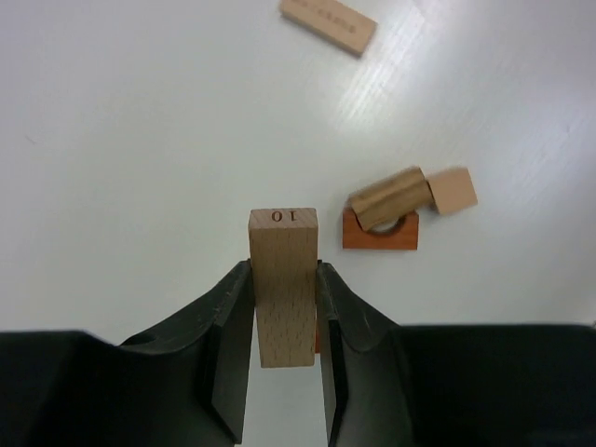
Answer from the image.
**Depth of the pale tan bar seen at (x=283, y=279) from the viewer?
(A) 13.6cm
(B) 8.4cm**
A

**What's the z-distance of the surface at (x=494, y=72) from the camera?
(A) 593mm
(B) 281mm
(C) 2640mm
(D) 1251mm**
B

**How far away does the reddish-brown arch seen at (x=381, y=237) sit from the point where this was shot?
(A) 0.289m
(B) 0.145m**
A

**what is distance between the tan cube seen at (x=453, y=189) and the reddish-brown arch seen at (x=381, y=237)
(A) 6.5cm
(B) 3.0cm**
A

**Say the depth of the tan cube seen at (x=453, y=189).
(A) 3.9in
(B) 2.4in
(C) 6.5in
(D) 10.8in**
D

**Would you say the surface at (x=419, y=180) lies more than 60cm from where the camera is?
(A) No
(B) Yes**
A

